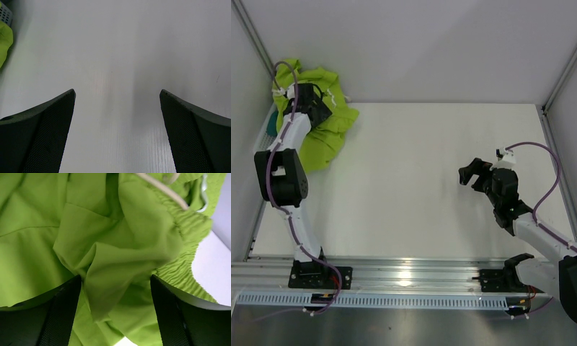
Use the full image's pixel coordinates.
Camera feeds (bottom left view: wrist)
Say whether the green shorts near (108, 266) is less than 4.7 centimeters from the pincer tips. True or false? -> True.
